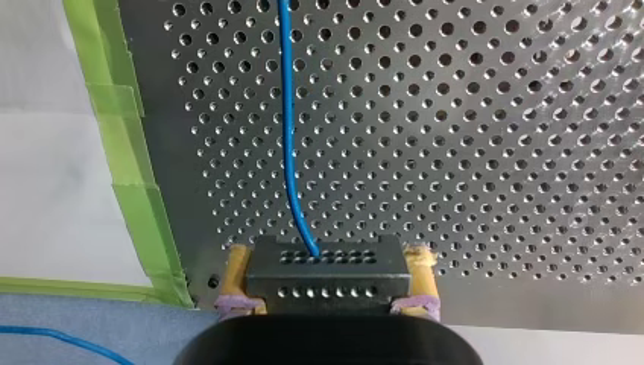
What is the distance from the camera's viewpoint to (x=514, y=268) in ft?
1.298

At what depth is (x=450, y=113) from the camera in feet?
1.073

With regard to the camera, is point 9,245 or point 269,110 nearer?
point 269,110

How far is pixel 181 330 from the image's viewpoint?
53.2 centimetres

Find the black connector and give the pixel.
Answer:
(327,280)

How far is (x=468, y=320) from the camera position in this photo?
43.7 cm

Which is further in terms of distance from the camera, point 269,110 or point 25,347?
point 25,347

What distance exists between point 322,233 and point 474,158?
0.142 meters

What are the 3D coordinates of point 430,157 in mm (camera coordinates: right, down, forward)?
(81, -29, 349)

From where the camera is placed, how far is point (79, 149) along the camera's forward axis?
0.395 metres

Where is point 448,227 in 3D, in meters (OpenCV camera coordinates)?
(0.104, 0.027, 0.381)

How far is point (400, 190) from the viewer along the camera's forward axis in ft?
1.210

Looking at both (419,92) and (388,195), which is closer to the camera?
(419,92)

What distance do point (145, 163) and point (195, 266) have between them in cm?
11.7

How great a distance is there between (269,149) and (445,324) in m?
0.241

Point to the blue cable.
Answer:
[287, 137]

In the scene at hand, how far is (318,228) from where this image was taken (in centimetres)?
40.2

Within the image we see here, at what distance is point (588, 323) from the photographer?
1.373 ft

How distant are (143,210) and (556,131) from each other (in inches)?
13.69
